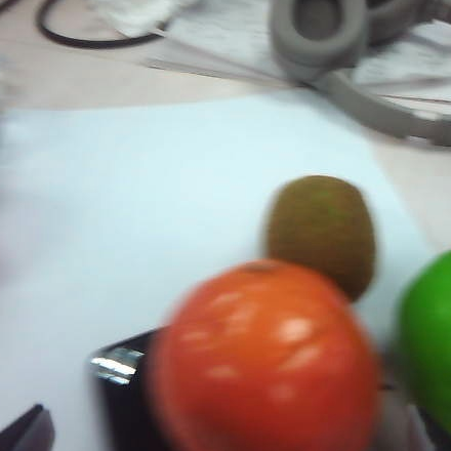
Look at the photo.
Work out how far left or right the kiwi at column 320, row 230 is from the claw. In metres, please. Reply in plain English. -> Lining my fingers up with the kiwi at column 320, row 230 takes a sideways move of 0.03 metres to the right.
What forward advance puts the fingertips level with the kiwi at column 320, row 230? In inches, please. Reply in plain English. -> Along the tool axis, the kiwi at column 320, row 230 sits beyond the tool tip by 5 inches.
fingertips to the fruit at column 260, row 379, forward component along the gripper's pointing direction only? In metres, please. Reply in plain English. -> The remaining forward travel before the fingers are even with the fruit at column 260, row 379 is 0.03 metres.
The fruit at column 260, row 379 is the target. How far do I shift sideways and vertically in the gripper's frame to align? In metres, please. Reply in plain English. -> Aligning the claw with the fruit at column 260, row 379 in the end effector's frame takes 0.01 metres to the right and 0.02 metres down.
